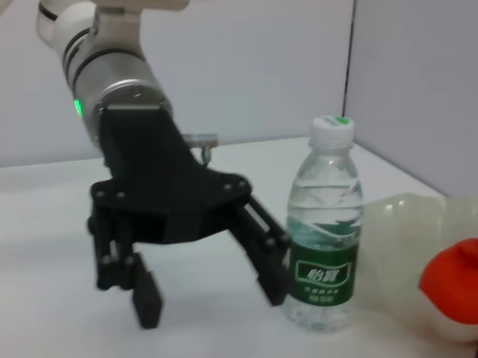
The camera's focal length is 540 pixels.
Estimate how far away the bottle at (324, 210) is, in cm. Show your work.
True size ≈ 17.8 cm
Endpoints: (314, 329), (333, 117)
Size in pixels = √((333 − 314)² + (329 − 117)²) = 213 px
Distance = focal length × true size / size in pixels = 540 × 17.8 / 213 = 45.1 cm
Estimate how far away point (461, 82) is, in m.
0.657
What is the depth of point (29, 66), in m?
0.777
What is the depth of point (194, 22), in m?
0.809
